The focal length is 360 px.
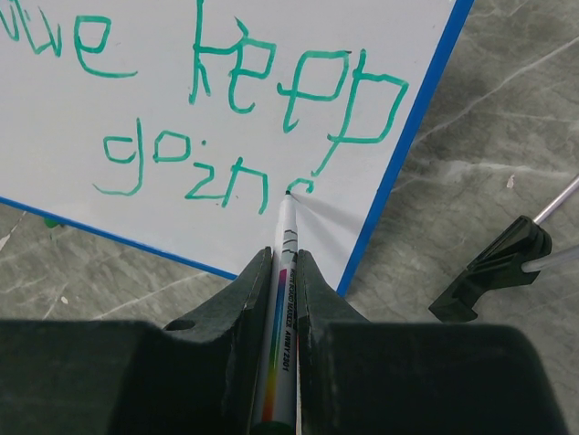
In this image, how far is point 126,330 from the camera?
0.036 meters

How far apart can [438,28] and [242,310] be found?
12.5 centimetres

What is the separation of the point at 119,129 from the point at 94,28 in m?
0.050

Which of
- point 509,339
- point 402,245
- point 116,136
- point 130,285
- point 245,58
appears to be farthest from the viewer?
point 130,285

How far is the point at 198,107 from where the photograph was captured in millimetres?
178

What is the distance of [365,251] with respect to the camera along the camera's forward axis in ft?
0.758

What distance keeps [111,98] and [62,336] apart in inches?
7.20

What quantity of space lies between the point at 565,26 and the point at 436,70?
11.0 centimetres

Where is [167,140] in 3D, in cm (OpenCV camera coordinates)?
(-6.5, -4.2, 19.4)

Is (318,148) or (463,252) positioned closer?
(318,148)

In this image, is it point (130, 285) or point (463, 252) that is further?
point (130, 285)

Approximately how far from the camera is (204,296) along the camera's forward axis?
0.273 m

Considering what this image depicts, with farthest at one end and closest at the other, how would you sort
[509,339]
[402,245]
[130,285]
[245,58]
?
[130,285]
[402,245]
[245,58]
[509,339]

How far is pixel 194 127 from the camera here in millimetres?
185

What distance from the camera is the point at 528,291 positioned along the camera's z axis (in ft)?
0.666

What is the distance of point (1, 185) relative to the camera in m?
0.249

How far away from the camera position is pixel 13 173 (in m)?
0.239

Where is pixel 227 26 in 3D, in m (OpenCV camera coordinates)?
(-0.026, -0.081, 0.152)

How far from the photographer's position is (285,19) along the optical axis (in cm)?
14.5

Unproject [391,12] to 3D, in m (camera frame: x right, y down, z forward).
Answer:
(0.039, -0.078, 0.134)

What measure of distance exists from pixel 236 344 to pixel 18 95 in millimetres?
216

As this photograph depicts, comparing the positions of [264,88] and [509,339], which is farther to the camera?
[264,88]
